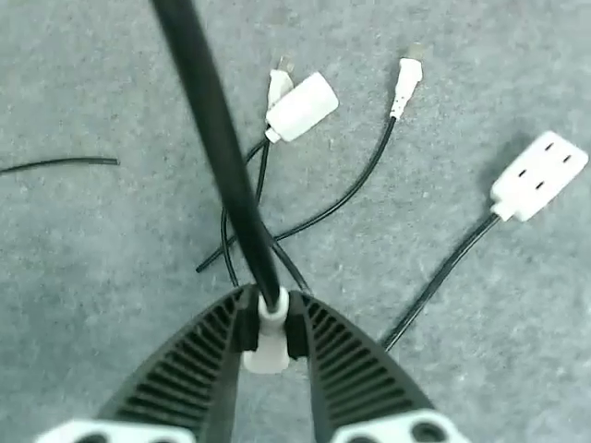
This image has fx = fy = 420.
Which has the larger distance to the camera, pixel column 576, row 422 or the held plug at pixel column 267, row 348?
pixel column 576, row 422
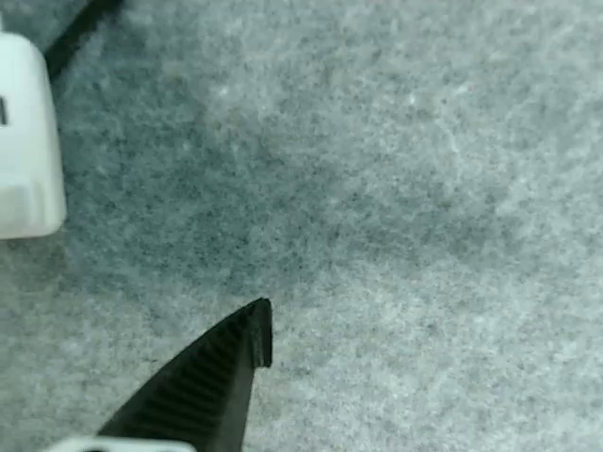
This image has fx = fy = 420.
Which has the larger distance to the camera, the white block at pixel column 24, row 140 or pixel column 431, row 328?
pixel column 431, row 328
